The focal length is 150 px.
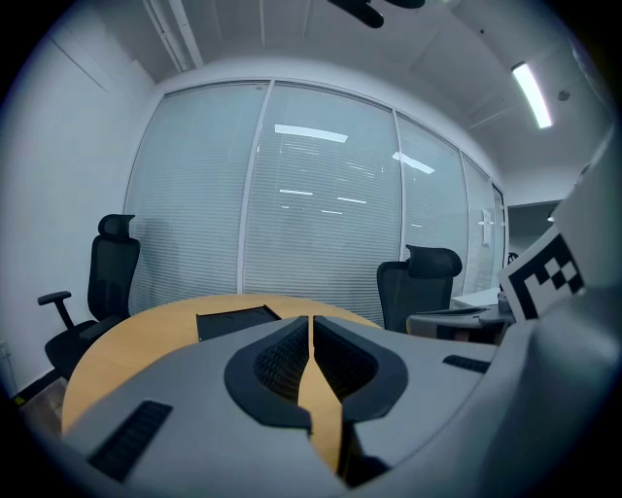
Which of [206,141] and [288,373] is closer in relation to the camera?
[288,373]

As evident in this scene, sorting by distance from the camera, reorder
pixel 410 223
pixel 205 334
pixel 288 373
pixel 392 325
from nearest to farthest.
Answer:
pixel 288 373, pixel 205 334, pixel 392 325, pixel 410 223

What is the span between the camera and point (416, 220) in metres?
1.020

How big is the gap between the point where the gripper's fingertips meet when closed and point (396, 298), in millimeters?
682

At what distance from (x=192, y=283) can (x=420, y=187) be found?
1.858 meters

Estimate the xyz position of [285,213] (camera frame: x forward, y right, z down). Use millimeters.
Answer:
(854, -155, -210)

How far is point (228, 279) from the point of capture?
2.660 feet

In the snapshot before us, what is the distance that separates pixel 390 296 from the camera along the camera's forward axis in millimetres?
630

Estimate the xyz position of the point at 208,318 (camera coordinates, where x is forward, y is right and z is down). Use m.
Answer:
(0.363, -0.309, 0.211)

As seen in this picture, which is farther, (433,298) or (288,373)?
(433,298)

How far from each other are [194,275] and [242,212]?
0.508m

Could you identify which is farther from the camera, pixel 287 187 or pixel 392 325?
pixel 287 187

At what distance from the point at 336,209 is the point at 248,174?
0.593 meters

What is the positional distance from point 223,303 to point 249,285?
0.737 ft

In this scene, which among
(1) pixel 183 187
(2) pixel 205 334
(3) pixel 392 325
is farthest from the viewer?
(1) pixel 183 187

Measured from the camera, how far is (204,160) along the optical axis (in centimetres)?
75.3

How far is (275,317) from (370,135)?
1.348 metres

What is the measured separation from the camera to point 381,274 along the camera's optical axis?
646 millimetres

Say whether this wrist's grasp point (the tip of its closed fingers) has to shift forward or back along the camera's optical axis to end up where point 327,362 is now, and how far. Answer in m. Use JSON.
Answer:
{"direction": "back", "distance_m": 0.024}

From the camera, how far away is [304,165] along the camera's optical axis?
0.862 m

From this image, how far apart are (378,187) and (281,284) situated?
0.939 meters

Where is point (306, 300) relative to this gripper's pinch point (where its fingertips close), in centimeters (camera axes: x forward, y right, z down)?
(70.3, -3.4, 24.3)

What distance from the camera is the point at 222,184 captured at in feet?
2.573

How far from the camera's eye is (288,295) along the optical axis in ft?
2.863

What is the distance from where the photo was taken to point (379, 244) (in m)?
0.966

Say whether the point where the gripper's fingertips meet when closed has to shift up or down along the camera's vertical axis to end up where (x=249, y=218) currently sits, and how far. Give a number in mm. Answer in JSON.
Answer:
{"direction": "up", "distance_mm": 232}

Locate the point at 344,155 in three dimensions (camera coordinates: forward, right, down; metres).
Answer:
(0.905, 0.231, -0.649)
